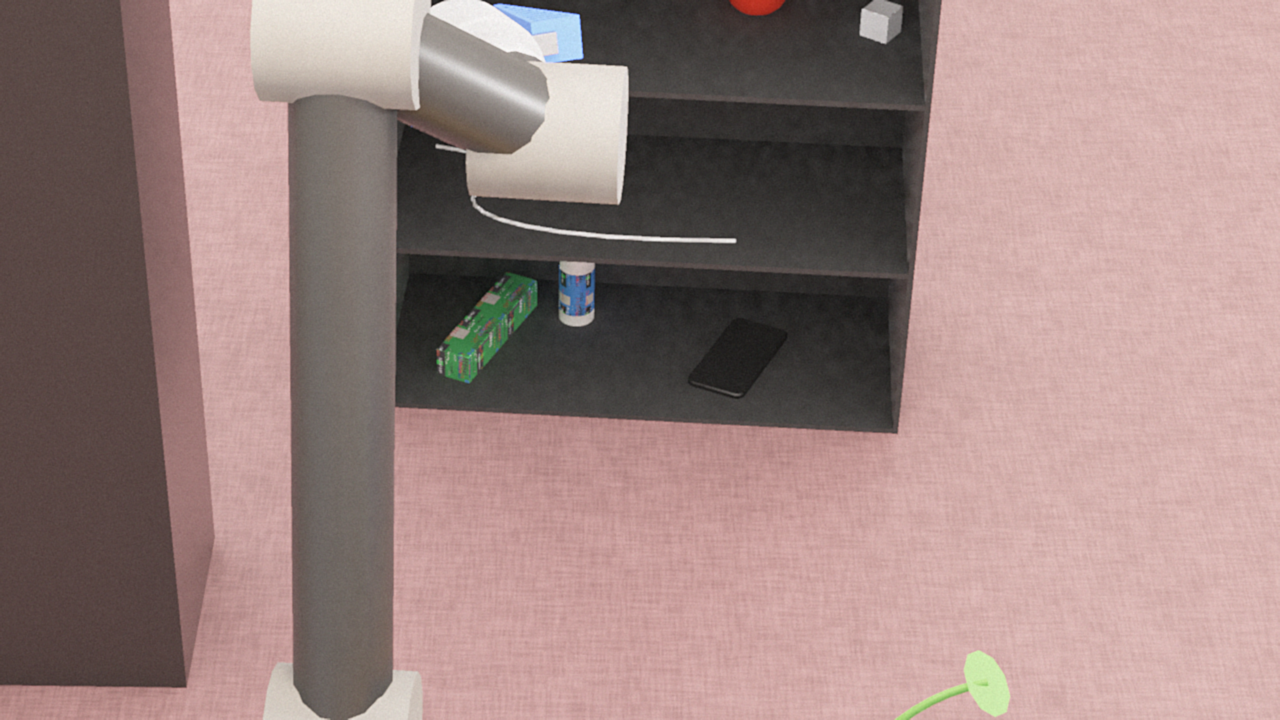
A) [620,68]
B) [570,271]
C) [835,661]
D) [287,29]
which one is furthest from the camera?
[570,271]

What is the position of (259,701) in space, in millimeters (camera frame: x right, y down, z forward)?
(-415, 373, 2953)

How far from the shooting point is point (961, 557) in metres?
3.183

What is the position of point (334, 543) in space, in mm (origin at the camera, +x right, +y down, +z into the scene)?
(-166, 100, 1470)

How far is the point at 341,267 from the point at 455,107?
0.335 ft

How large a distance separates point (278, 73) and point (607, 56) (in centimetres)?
182.9

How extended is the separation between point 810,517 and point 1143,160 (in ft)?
3.250

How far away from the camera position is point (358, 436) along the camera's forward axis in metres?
1.448

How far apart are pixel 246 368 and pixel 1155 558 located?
1.162 m

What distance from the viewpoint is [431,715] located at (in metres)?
2.942

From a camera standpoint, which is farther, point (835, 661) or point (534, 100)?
point (835, 661)

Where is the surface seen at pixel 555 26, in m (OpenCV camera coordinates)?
(-0.051, -0.202, 1.642)

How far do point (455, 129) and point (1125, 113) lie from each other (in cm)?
275.5

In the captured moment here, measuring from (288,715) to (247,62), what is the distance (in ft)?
8.819

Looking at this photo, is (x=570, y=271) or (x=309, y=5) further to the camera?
(x=570, y=271)

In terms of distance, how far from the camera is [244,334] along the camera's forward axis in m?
3.514

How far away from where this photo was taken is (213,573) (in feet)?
10.253

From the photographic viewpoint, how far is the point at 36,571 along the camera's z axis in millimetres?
2863

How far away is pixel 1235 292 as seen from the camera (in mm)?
3653

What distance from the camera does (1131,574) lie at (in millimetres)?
3166

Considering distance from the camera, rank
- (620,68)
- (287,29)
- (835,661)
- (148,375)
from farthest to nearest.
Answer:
(835,661), (148,375), (620,68), (287,29)

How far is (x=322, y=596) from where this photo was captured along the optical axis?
4.867 ft

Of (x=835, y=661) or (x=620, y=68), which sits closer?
(x=620, y=68)
